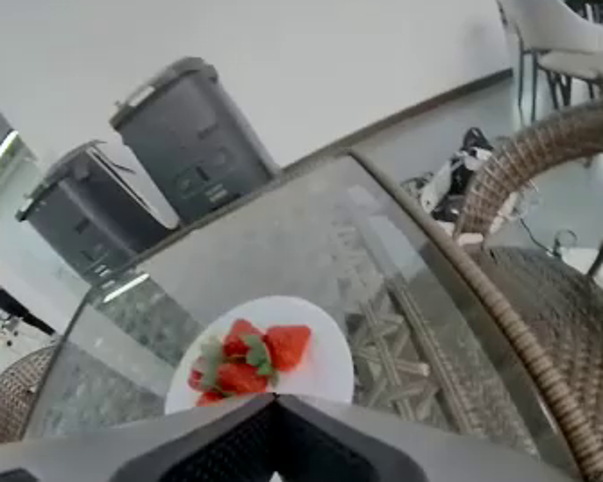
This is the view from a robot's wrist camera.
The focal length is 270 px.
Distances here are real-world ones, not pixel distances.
[INFO] spatial distance the point at <61, 58> to the point at <97, 373>: 215.7 centimetres
[INFO] range delta the point at <438, 135> minus the point at <83, 223>: 56.5 centimetres
[INFO] the point at <97, 373> z-depth: 27.5 centimetres
[INFO] depth at the point at <164, 237>: 158.8 centimetres
[INFO] depth of the point at <61, 58>: 123.2 centimetres
[INFO] distance from camera to the point at <341, 260>: 26.1 centimetres
[INFO] the point at <309, 244> z distance from camera: 29.9 centimetres
